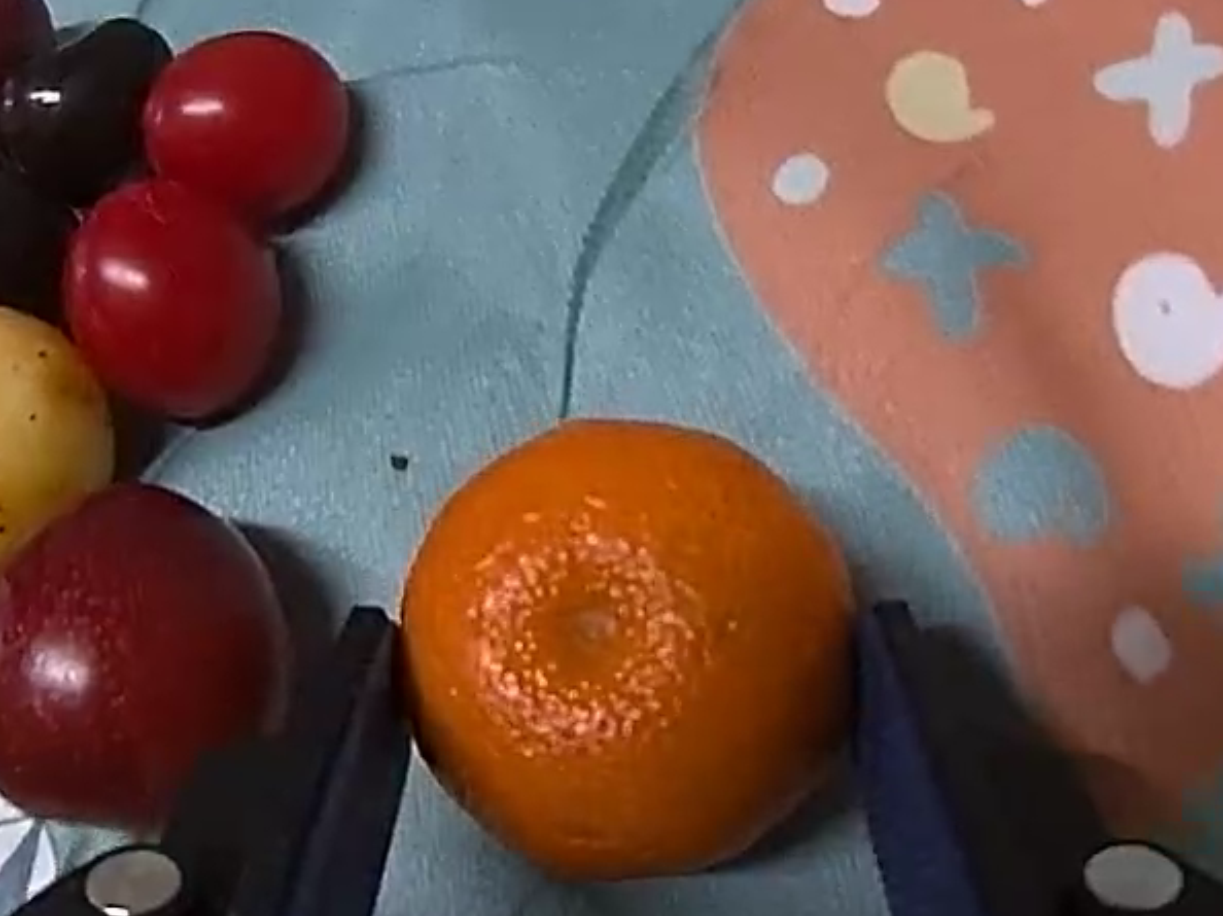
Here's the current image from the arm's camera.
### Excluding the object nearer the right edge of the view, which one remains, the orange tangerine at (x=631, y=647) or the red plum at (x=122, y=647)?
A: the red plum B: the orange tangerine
A

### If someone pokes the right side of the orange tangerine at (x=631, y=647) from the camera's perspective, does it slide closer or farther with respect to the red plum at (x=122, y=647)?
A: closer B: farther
A

